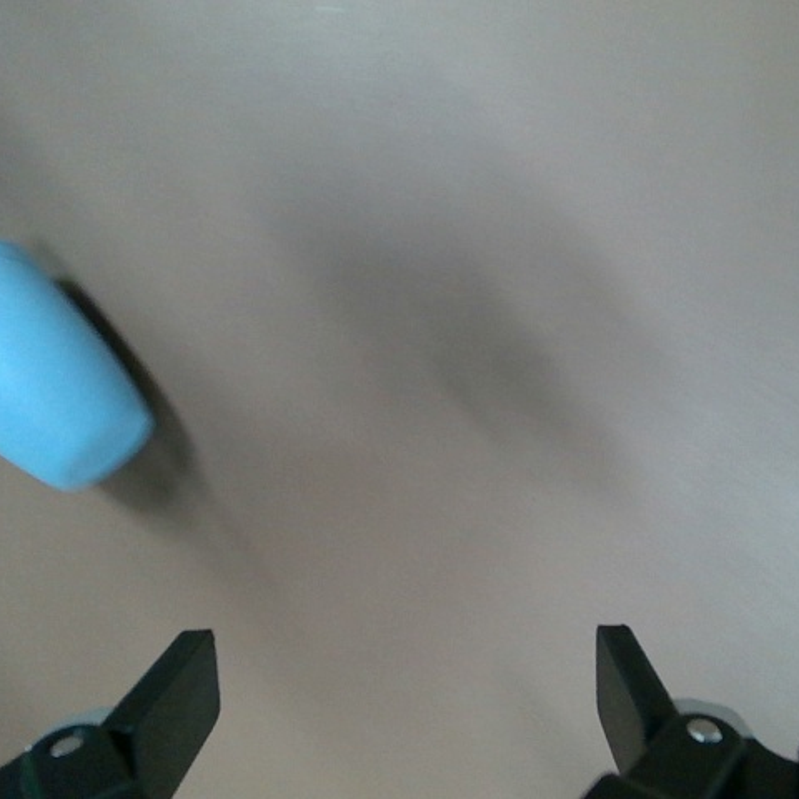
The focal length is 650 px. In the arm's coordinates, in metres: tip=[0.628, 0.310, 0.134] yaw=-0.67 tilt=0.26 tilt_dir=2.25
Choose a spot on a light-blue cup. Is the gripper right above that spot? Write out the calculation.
Light-blue cup: at (10, 362)
Where the gripper would land: (496, 517)
Error right in the picture ≈ -0.204 m
Error up in the picture ≈ 0.073 m
Picture right, in the arm's axes = (cos(yaw), sin(yaw)) = (cos(-0.67), sin(-0.67)) = (0.784, -0.621)
Picture up, in the arm's axes = (-sin(yaw), cos(yaw)) = (0.621, 0.784)
Move = error right × picture right + error up × picture up = -0.204 × (0.784, -0.621) + 0.073 × (0.621, 0.784) = (-0.115, 0.184) m
New position = tip + move = (0.628, 0.310) + (-0.115, 0.184) = (0.513, 0.494) m
Distance to move = √((-0.115)² + 0.184²) = 0.217 m
Lined up (within 0.02 m)? 0.217 ≥ 0.02, so no
